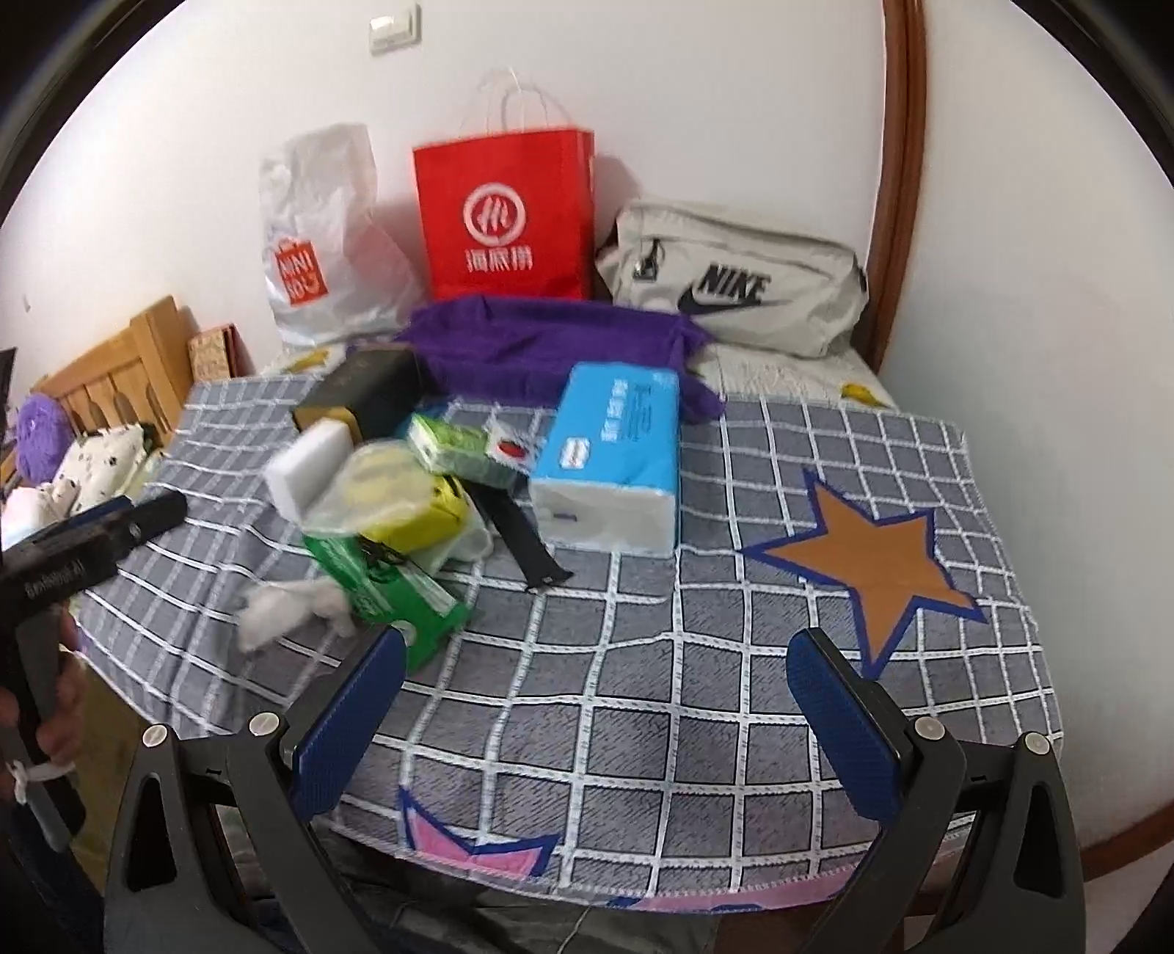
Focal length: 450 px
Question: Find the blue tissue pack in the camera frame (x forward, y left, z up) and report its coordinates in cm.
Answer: (26.3, -0.5, 1.2)

